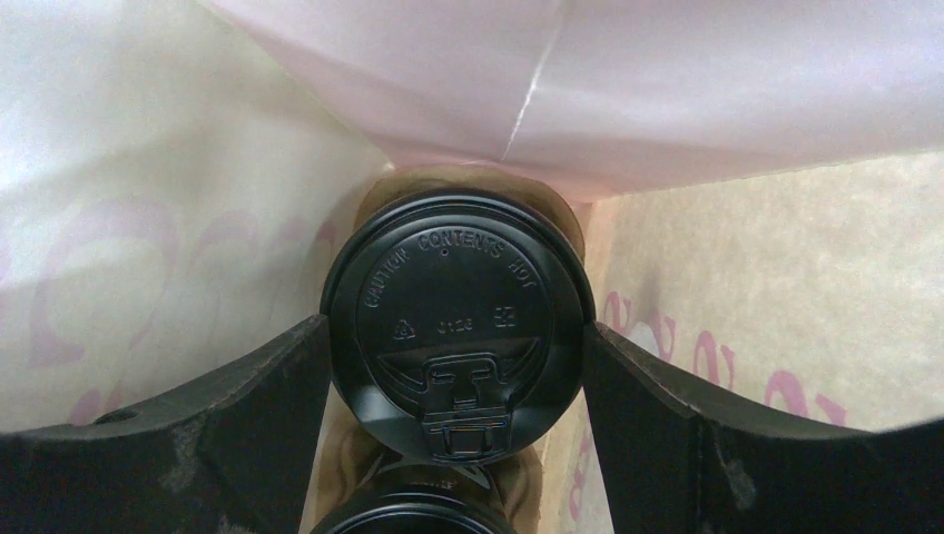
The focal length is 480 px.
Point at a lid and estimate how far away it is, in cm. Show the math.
Position in the image: (456, 300)
Endpoints: (435, 190), (485, 460)
Size in pixels = sqrt((485 - 435)^2 + (460 - 190)^2) = 275 px
True size: about 8.1 cm
Distance from the camera = focal length * true size / size in pixels = 480 * 8.1 / 275 = 14.1 cm
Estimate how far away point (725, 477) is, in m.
0.07
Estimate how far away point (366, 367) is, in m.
0.14
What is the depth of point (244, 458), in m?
0.09
